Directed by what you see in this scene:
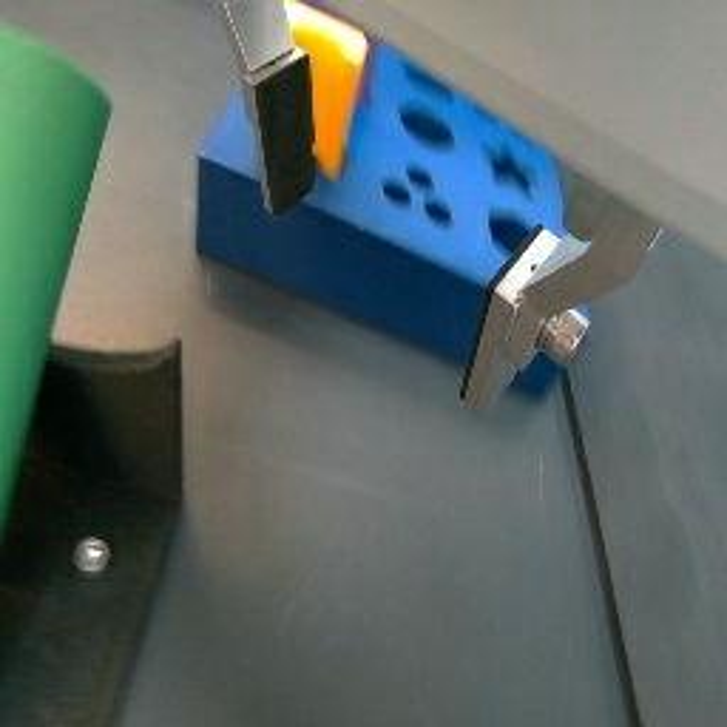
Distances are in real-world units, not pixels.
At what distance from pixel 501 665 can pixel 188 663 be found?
13.0 cm

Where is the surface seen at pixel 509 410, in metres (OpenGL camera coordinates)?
(0.095, -0.022, -0.273)

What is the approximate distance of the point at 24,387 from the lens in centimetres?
12.4

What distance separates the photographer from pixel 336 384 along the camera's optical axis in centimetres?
24.5

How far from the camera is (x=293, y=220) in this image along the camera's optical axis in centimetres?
24.3

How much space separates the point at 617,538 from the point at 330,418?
0.156m

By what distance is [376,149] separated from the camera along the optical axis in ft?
0.934

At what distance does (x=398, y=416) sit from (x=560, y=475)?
0.329 ft

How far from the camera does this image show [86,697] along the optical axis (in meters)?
0.143

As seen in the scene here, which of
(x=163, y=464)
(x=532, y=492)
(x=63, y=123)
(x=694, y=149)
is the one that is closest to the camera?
(x=694, y=149)

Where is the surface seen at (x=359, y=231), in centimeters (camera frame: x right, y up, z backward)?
(0.2, 5.3, -23.9)

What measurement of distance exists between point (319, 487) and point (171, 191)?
0.181m

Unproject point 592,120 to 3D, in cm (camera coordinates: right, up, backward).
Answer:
(3.6, 2.8, -6.7)

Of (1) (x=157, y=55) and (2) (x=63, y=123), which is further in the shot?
(1) (x=157, y=55)

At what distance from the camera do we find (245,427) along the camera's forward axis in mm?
216

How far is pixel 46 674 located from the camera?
143mm

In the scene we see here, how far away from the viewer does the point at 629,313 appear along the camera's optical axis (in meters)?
0.290

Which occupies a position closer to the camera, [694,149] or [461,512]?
[694,149]

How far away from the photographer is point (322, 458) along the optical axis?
22.0 cm

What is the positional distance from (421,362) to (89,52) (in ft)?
1.026

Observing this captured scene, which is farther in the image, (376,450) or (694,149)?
(376,450)

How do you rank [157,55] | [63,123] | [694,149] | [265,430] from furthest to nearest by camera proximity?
[157,55] → [265,430] → [63,123] → [694,149]

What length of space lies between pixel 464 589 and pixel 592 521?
0.091m
